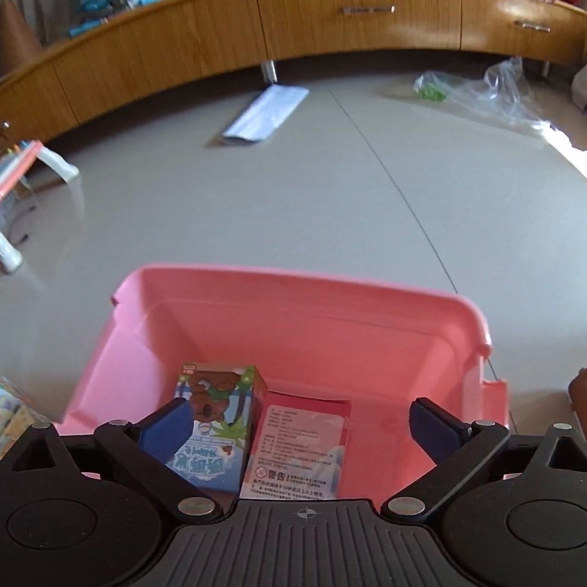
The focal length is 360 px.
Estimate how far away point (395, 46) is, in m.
0.695
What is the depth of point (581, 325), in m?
0.356
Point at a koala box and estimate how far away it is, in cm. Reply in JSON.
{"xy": [219, 427], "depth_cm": 27.2}
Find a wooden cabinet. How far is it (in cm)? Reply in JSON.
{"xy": [271, 40], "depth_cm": 65.7}
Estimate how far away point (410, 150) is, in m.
0.592
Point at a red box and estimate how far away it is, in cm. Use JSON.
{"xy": [300, 452], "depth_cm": 25.5}
